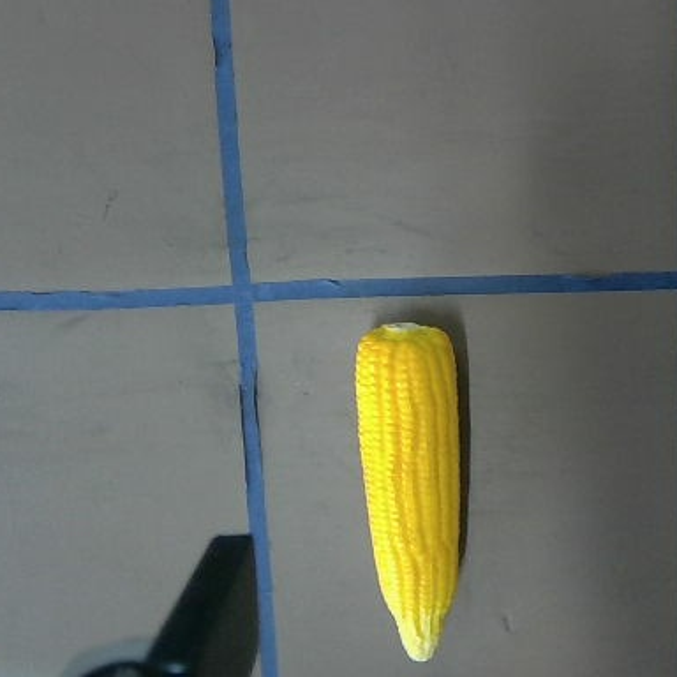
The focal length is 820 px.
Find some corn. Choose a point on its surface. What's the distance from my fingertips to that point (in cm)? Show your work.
Where the fingertips would meet: pixel (497, 549), depth: about 16.0 cm
Corn: pixel (404, 360), depth: about 39.8 cm
Ahead = object depth - fingertip depth = 39.8 - 16.0 = 23.8 cm
Right of the fingertips: about -2.8 cm
Down from the fingertips: about -0.6 cm
Distance = sqrt(ahead^2 + right^2 + down^2) = sqrt(23.8^2 + (-2.8)^2 + (-0.6)^2) = 24.0 cm
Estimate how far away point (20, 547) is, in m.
0.475
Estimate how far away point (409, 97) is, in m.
0.425
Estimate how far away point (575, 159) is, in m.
0.423
